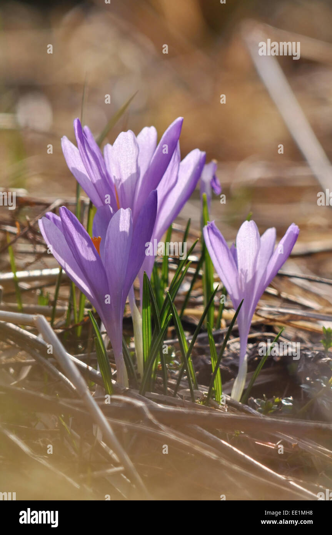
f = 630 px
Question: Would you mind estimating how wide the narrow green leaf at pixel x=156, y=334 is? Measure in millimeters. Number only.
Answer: 4

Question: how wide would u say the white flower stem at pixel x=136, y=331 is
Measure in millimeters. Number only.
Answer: 4

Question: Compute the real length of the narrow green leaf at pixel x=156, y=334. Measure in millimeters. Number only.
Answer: 59

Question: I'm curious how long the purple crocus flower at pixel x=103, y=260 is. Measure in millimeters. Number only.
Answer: 77

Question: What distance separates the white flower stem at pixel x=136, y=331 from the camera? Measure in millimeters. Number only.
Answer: 323

